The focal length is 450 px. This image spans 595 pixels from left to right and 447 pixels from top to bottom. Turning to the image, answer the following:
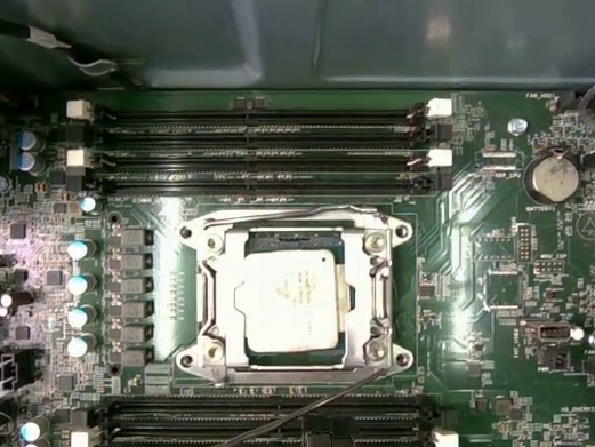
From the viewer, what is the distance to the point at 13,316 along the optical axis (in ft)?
0.641

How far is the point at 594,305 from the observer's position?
0.653 feet

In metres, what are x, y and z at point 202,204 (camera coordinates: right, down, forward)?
(-0.042, -0.008, 0.199)

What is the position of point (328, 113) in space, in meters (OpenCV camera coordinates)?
(0.013, -0.047, 0.197)

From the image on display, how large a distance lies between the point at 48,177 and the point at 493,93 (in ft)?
0.660

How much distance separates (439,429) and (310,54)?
15.6 centimetres

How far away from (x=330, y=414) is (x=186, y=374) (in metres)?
0.065

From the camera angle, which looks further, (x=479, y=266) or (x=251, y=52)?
(x=479, y=266)

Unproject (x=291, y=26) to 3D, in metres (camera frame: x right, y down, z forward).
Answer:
(-0.002, -0.064, 0.150)

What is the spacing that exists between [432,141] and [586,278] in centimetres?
9.4

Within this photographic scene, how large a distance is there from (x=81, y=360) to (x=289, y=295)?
97 mm

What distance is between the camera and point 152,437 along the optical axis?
7.47 inches

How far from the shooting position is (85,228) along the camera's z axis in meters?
0.198

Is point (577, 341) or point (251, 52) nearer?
point (251, 52)

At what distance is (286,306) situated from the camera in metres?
0.189

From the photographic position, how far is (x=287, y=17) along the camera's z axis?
0.474 ft

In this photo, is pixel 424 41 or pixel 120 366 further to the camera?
pixel 120 366

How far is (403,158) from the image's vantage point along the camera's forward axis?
196 millimetres

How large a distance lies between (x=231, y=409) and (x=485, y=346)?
11.5 centimetres

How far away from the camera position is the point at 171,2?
0.468 feet

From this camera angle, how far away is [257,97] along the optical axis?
0.659 ft
